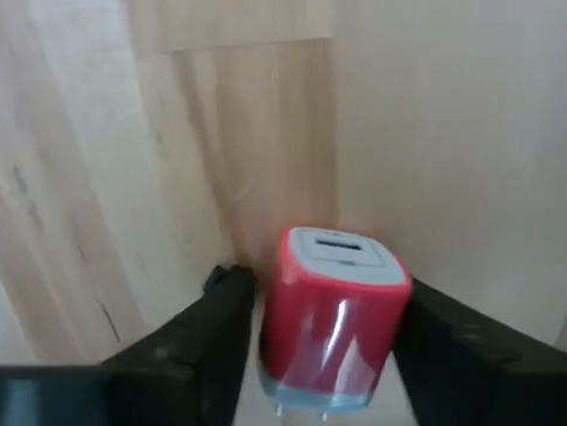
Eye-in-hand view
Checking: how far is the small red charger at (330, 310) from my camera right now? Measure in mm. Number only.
80
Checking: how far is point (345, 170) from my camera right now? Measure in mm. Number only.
97
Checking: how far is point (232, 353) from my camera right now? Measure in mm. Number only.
79
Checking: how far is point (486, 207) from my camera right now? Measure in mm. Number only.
106
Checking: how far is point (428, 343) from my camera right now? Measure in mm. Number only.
78
